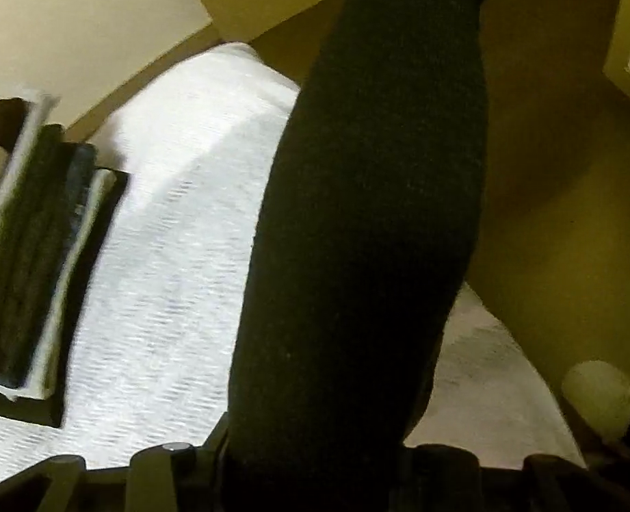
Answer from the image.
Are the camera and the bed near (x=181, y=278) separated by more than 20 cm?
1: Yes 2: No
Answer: 1: Yes
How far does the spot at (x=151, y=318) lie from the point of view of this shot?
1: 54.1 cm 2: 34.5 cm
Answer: 1: 54.1 cm
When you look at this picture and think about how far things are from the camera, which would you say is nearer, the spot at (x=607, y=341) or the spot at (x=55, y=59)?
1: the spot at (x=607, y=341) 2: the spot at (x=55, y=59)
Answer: 1: the spot at (x=607, y=341)
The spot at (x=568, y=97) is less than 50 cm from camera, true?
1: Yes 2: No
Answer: 2: No
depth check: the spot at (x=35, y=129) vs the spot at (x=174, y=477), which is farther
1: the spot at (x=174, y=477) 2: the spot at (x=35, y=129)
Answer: 2: the spot at (x=35, y=129)
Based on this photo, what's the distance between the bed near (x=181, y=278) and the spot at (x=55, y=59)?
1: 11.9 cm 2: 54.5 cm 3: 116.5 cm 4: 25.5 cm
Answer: 3: 116.5 cm
